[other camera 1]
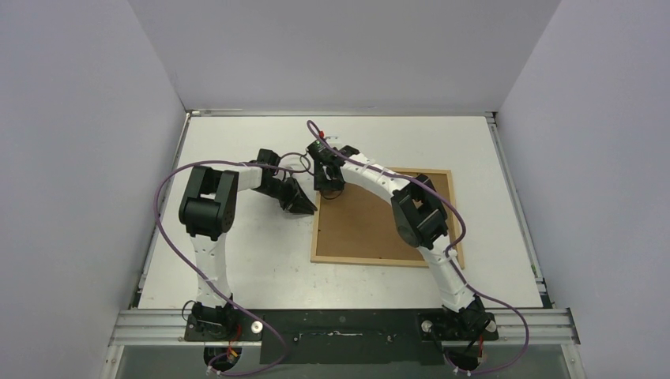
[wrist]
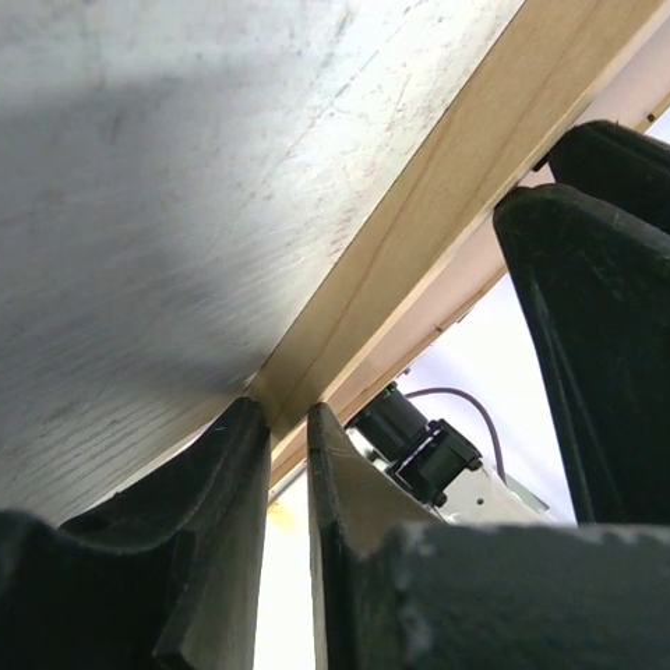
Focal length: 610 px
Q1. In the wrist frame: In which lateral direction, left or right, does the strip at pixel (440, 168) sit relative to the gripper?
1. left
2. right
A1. 2.

